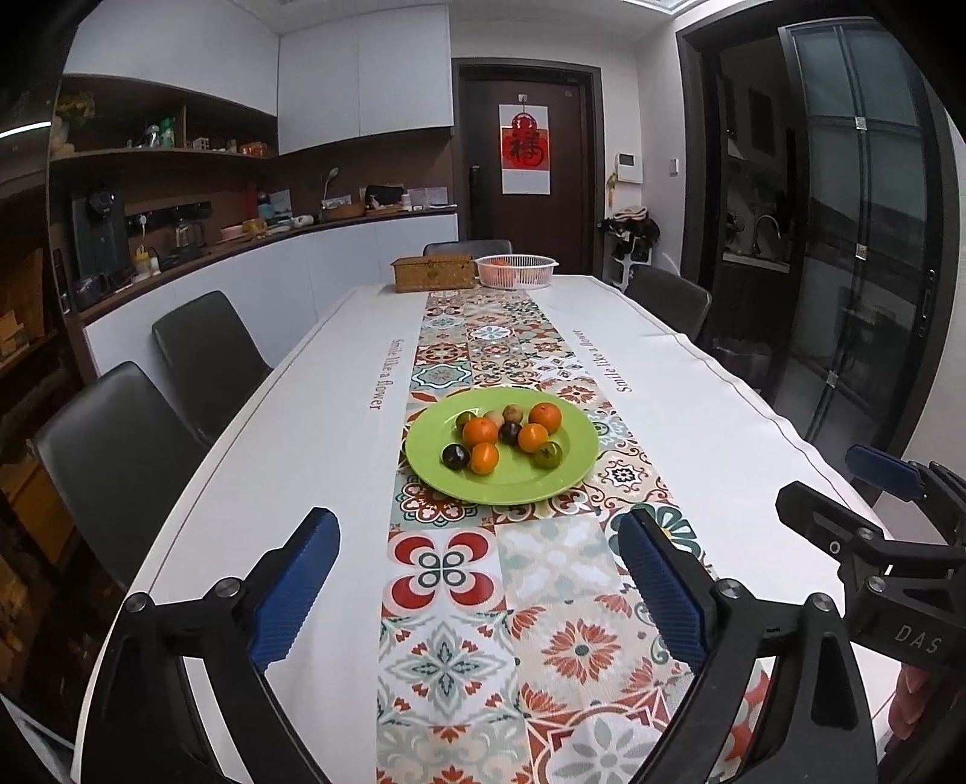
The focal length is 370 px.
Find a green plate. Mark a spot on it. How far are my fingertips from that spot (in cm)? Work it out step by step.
Where the fingertips would meet: pixel (478, 506), depth: about 13.1 cm
Green plate: pixel (514, 483), depth: about 37.5 cm
Forward = object depth - fingertip depth = 37.5 - 13.1 = 24.4 cm
Right of the fingertips: about 3.7 cm
Down from the fingertips: about 4.0 cm
Total distance = sqrt(forward^2 + right^2 + down^2) = sqrt(24.4^2 + 3.7^2 + 4.0^2) = 25.0 cm
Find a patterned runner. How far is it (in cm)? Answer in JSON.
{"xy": [524, 663], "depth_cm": 22.1}
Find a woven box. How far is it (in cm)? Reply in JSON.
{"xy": [417, 273], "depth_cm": 110.7}
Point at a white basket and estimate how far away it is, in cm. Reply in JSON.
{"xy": [514, 271], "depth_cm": 107.1}
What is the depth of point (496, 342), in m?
0.728
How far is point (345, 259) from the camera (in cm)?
193.1
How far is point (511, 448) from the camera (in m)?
0.430
